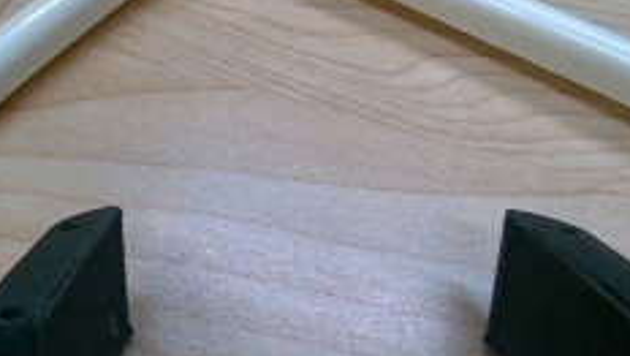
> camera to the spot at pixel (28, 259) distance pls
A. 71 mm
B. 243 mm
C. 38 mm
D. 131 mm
A
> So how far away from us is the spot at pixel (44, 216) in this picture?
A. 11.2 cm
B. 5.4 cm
A
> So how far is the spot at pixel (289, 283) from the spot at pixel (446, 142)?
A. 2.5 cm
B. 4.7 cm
B
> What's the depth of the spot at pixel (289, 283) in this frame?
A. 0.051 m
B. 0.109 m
B
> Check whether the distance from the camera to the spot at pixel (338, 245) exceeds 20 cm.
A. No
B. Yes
A
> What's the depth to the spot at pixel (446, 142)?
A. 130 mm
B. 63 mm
A
